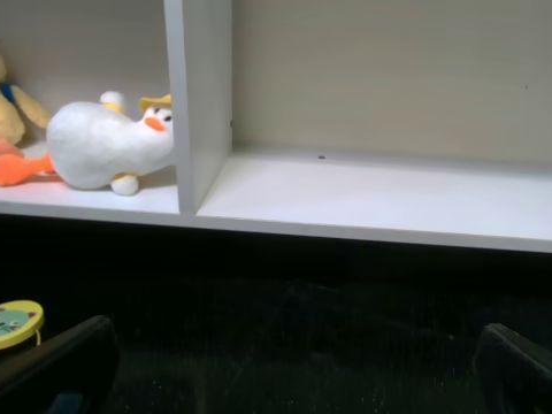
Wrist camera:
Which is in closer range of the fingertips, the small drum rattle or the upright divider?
the upright divider
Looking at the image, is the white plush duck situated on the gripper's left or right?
left
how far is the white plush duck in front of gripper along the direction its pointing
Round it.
22 centimetres
